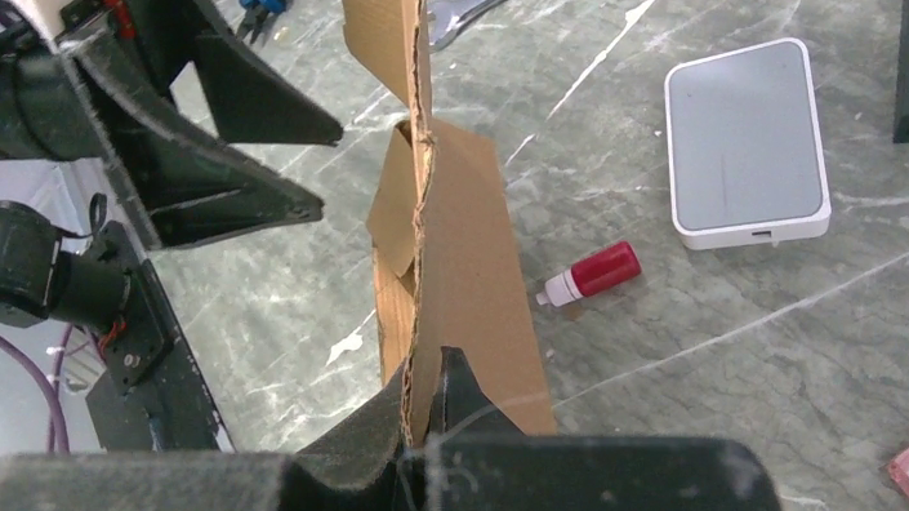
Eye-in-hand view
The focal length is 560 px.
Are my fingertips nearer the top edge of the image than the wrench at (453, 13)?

No.

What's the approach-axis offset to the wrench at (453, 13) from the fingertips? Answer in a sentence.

To be level with the wrench at (453, 13), the gripper must still advance 0.363 m.

